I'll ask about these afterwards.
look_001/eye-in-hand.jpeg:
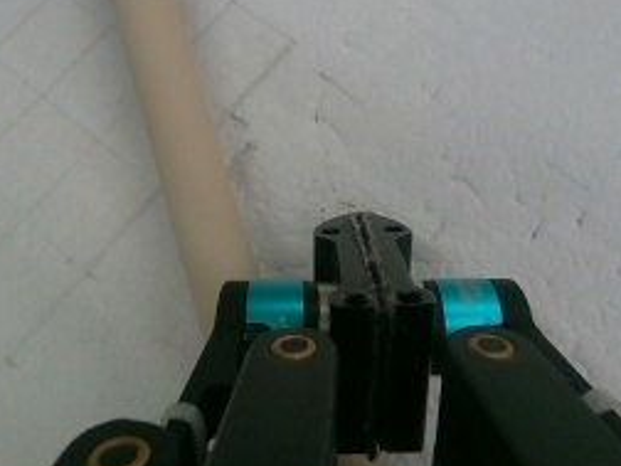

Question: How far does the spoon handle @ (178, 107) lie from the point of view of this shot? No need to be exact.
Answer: 12 cm.

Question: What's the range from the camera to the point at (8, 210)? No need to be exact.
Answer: Its depth is about 12 cm.

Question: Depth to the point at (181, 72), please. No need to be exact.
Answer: Somewhere near 12 cm.

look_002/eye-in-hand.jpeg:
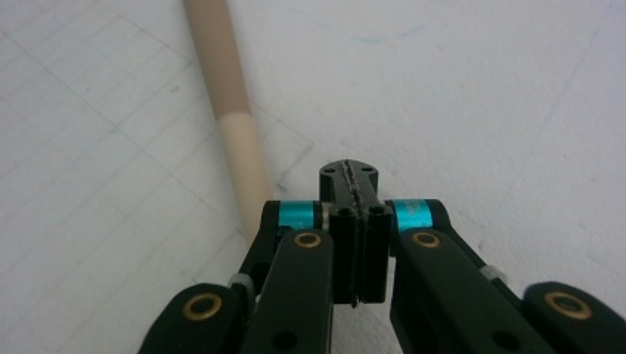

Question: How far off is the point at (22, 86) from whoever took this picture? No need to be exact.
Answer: The depth is 15 cm.

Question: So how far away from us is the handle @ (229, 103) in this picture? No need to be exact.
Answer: I'd say 14 cm.

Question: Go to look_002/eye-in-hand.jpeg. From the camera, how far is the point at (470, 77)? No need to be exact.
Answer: Roughly 15 cm from the viewpoint.

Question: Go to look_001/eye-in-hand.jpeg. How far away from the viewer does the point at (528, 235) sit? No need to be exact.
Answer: Somewhere near 11 cm.

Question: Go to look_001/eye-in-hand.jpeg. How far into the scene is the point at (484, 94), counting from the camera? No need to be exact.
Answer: 12 cm or so.

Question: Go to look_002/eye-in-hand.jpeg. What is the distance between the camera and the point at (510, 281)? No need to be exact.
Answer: About 11 cm from the camera.

